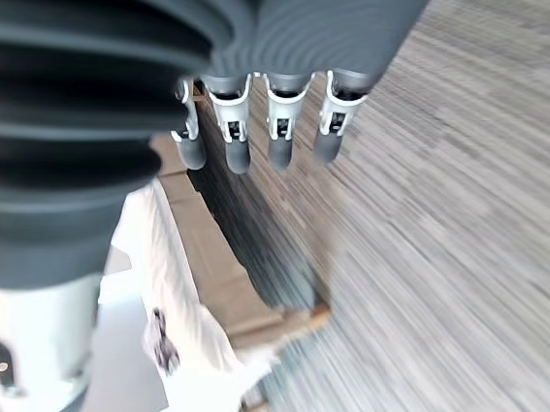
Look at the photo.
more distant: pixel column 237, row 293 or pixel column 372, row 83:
pixel column 237, row 293
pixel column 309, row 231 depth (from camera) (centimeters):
98.3
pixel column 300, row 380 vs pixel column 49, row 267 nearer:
pixel column 49, row 267
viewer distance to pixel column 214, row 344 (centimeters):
80.9
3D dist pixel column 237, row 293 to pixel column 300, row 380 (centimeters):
55.6
